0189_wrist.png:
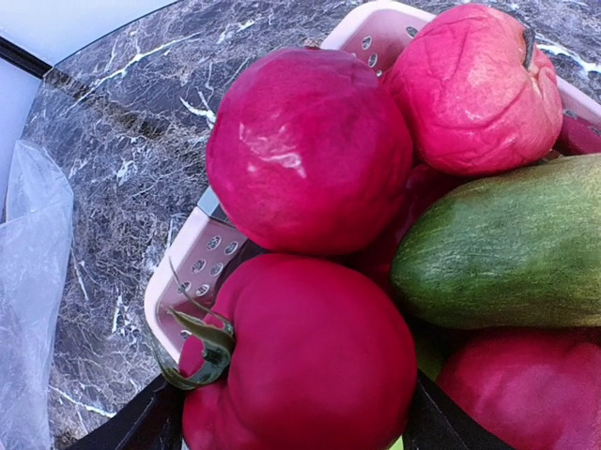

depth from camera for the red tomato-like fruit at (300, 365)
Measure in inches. 2.6 in
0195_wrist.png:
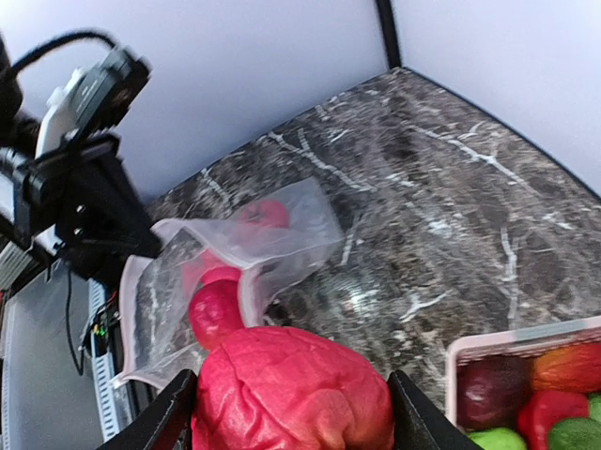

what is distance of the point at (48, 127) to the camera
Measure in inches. 6.3 in
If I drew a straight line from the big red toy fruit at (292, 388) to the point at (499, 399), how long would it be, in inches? 10.1 in
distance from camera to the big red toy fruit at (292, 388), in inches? 2.6 in
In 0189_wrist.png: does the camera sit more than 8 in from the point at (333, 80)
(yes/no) No
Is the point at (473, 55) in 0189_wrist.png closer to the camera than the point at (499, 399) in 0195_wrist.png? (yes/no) Yes
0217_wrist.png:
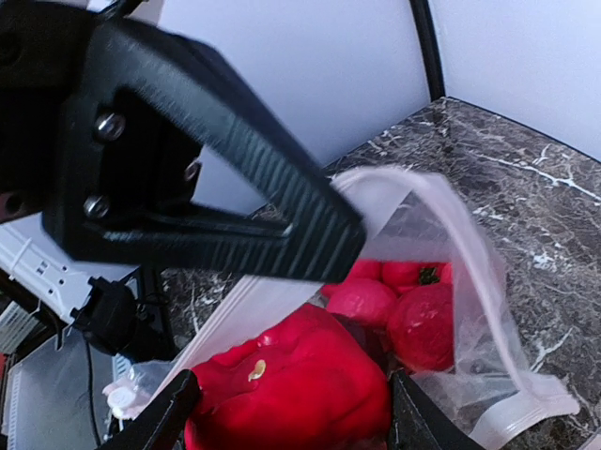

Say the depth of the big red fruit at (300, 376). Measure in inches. 3.2 in
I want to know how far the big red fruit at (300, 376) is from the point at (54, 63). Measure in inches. 3.9 in
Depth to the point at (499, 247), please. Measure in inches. 13.6 in
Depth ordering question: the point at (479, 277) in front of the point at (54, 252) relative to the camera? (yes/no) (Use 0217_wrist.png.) Yes
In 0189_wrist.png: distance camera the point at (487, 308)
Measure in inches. 3.0 in
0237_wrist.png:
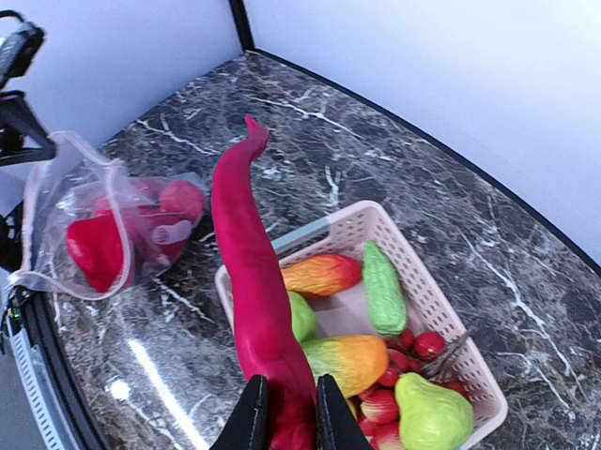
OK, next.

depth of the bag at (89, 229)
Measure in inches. 11.5 in
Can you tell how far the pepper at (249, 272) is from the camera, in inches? 4.9 in
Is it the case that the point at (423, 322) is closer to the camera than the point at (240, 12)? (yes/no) Yes
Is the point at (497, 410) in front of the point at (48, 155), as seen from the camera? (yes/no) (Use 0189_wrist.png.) Yes
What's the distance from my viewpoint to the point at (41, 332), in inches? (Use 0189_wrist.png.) 12.4 in
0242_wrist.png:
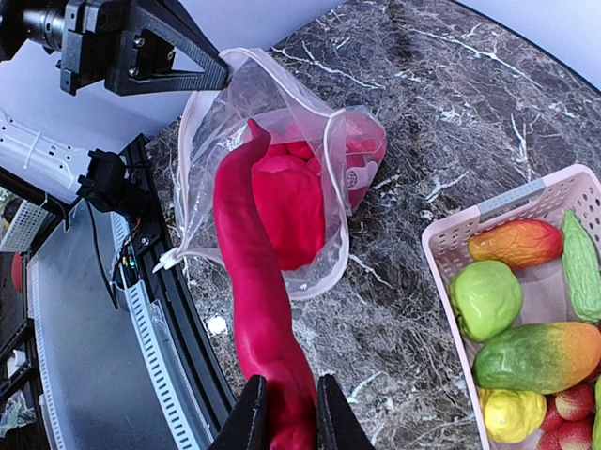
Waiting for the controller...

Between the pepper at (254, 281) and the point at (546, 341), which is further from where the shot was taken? The point at (546, 341)
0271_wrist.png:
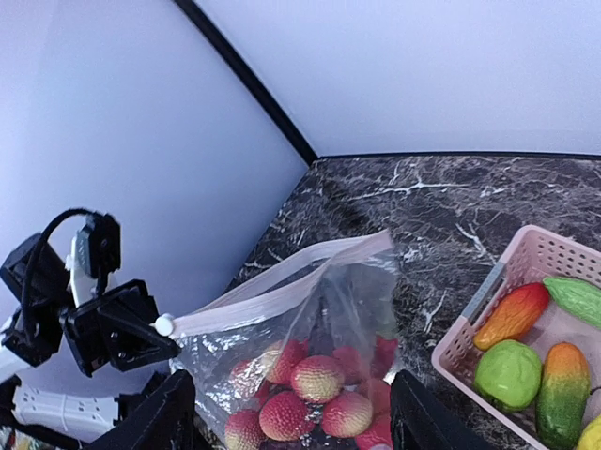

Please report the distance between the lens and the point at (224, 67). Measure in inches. 29.0 in
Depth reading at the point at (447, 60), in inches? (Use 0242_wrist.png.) 17.2 in
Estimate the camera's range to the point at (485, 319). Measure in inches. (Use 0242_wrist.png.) 9.4 in
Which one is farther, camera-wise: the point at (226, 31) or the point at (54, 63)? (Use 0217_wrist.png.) The point at (226, 31)
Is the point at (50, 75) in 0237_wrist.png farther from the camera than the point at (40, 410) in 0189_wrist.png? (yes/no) Yes
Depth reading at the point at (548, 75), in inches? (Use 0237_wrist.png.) 11.6 in
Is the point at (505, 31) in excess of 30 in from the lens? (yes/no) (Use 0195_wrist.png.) No
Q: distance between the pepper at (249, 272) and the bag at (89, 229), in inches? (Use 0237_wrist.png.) 10.1 in
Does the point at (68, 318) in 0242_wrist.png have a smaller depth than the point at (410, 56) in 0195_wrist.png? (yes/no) Yes
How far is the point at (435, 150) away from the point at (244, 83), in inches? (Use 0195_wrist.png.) 15.4 in
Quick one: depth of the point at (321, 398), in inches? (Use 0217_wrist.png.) 3.1 in
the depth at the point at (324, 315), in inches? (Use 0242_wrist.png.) 14.6 in
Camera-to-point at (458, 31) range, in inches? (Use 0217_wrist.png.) 19.9 in
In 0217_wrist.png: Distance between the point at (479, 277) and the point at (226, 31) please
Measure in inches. 20.2 in
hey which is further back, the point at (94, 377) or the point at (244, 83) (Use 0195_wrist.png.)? The point at (244, 83)
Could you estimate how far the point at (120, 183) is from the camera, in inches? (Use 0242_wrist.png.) 18.7 in
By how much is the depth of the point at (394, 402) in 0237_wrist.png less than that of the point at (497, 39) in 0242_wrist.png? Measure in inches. 5.7 in
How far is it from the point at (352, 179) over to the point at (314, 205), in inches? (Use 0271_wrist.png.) 4.3 in
